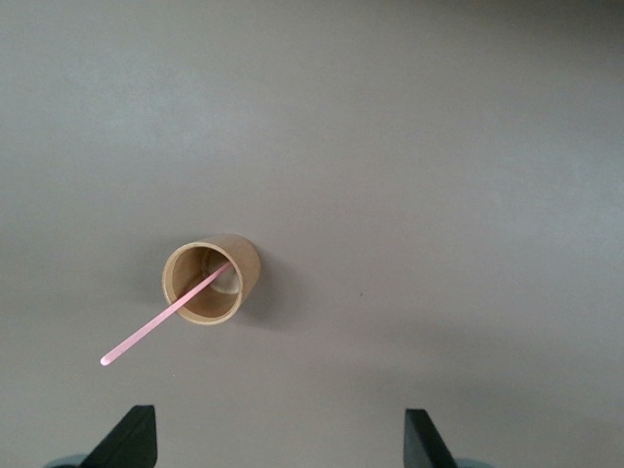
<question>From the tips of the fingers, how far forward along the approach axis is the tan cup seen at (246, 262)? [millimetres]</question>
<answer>approx. 294 millimetres</answer>
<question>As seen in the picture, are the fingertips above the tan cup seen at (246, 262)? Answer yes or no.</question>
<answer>no</answer>
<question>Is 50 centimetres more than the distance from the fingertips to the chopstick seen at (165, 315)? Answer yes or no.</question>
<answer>yes</answer>
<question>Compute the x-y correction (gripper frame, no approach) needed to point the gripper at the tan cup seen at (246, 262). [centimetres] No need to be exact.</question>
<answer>left by 6 centimetres / up by 3 centimetres</answer>
